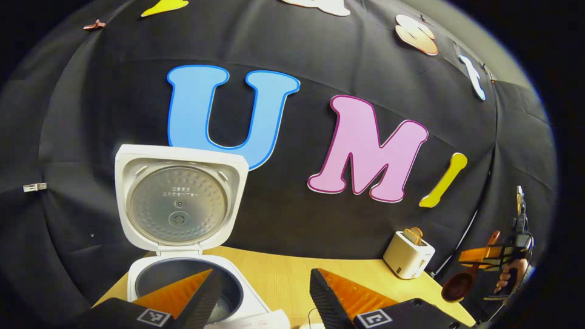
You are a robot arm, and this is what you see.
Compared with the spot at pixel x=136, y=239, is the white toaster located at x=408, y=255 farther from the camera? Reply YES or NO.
YES
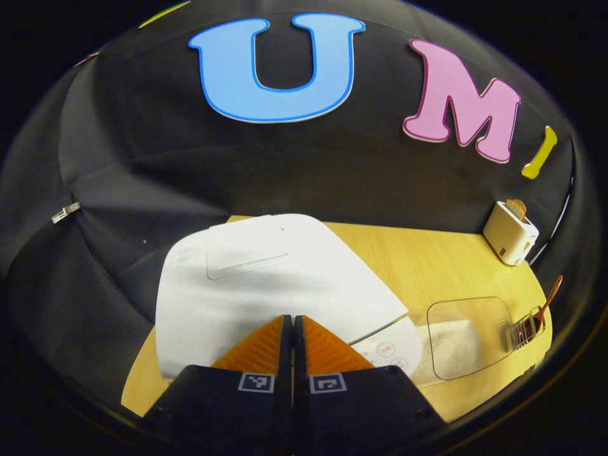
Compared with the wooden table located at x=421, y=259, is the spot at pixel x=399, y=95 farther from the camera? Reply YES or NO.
NO
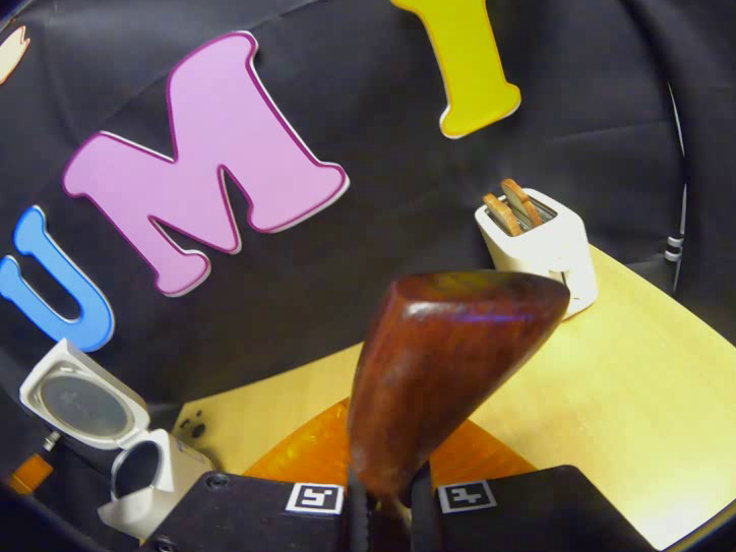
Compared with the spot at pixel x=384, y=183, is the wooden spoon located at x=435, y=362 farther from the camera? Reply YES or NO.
NO
